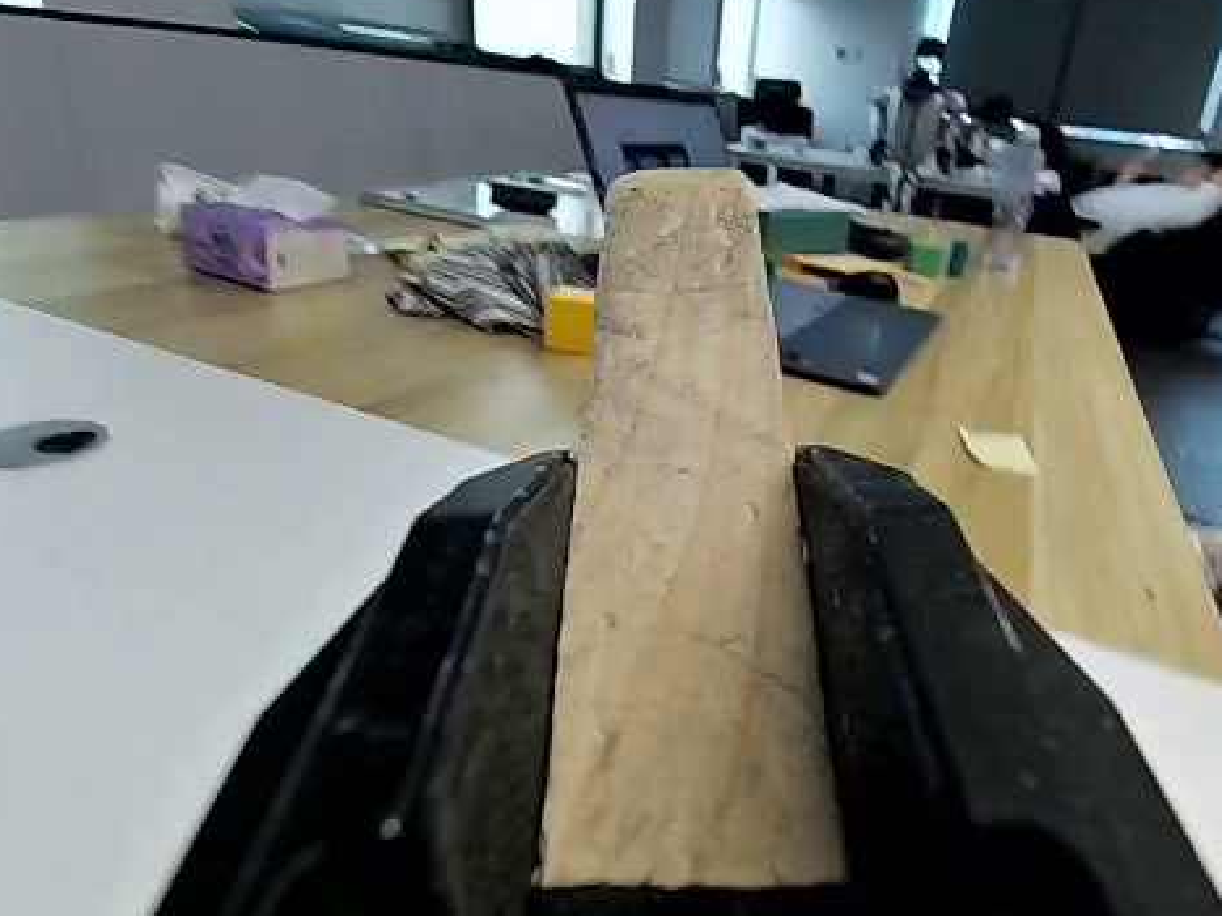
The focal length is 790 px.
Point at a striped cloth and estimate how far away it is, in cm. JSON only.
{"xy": [490, 283], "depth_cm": 79.4}
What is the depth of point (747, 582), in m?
0.09
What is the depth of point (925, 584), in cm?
6.4
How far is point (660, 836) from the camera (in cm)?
7.2
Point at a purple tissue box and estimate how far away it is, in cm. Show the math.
Location: (265, 249)
Opposite edges: (258, 285), (269, 213)
Apparent size = √((269 − 258)² + (285 − 213)²) = 73 px
Real size ≈ 6.8 cm
Distance from the camera = focal length × real size / apparent size = 790 × 6.8 / 73 = 73.6 cm
